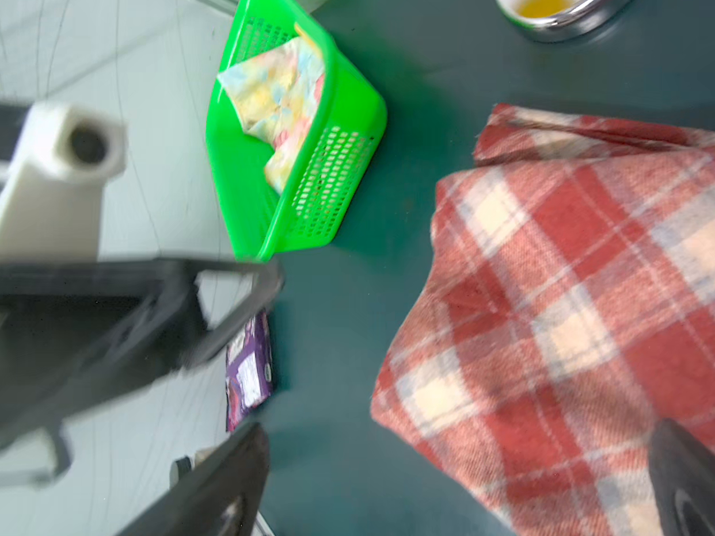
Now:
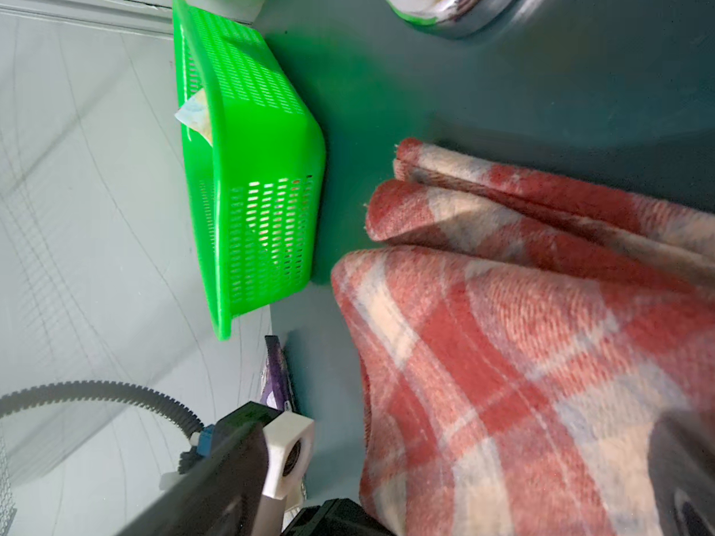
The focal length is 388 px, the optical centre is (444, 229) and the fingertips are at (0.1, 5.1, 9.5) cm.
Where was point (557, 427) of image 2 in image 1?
[649, 247]
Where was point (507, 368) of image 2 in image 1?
[617, 212]
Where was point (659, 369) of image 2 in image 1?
out of view
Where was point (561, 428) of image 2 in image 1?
[651, 246]
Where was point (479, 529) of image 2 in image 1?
[574, 349]
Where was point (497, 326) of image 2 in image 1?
[620, 180]
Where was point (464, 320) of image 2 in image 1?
[588, 185]
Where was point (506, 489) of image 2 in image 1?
[597, 310]
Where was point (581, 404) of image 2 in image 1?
[673, 221]
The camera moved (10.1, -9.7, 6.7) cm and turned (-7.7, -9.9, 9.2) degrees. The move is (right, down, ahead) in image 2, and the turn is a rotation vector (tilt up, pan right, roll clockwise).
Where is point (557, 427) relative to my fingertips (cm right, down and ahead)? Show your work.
Match in image 1: (649, 247)
Lens distortion: small
Corrected for the turn = (649, 247) rotated by (7.7, 9.9, -9.2) degrees = (743, 151)
Shift in y = 151 - 427 = -276 px
Pixels from centre = 151 - 229 = -78 px
Depth = (focal length * move down - pixels from centre * move ahead) / shift = (388 * (-9.7) - (-78) * 6.7) / (-276) = (-3763.6 - (-522.6)) / (-276) = -3241 / (-276) = 11.7 cm
Right of the camera: about 3.4 cm
Down from the camera: about 5.6 cm
Offset = (right, down, depth) - fingertips = (3.4, 5.6, 11.7) - (0.1, 5.1, 9.5) = (3.3, 0.5, 2.2) cm
Would the fingertips close on that exact spot? no
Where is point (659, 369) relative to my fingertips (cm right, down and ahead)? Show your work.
Match in image 1: out of view, so can't triangulate
Estimated depth: about 9.0 cm
Right of the camera: about 5.0 cm
Down from the camera: about 3.0 cm
Offset = (right, down, depth) - fingertips = (5.0, 3.0, 9.0) - (0.1, 5.1, 9.5) = (4.9, -2.1, -0.5) cm
Would the fingertips close on that exact spot? no
